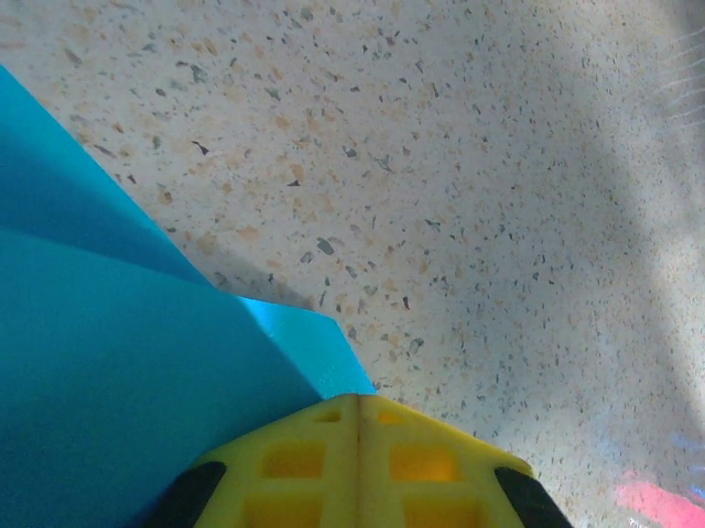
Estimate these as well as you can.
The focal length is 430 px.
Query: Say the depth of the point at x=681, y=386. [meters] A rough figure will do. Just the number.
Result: 0.26
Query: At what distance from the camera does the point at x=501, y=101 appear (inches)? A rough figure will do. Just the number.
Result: 6
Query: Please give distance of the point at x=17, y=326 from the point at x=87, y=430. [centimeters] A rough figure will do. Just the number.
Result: 2
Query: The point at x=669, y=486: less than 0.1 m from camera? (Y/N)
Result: N
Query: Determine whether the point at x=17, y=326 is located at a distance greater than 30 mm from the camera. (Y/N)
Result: Y
